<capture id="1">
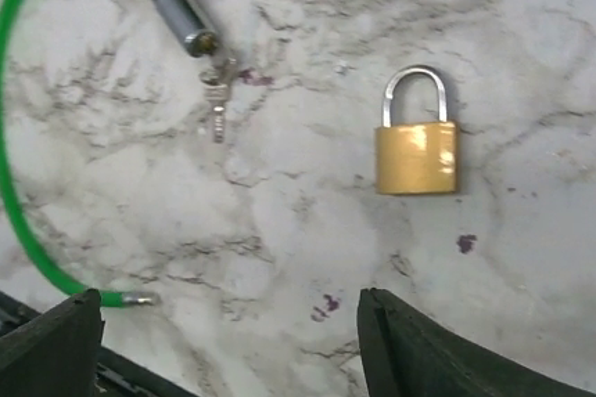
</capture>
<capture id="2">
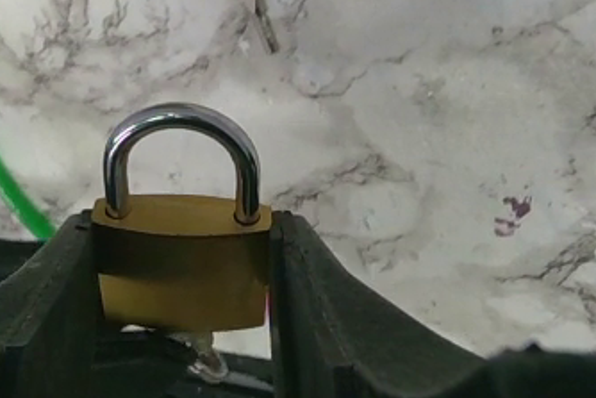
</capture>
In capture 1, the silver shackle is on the right.
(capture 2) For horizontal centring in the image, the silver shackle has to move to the right.
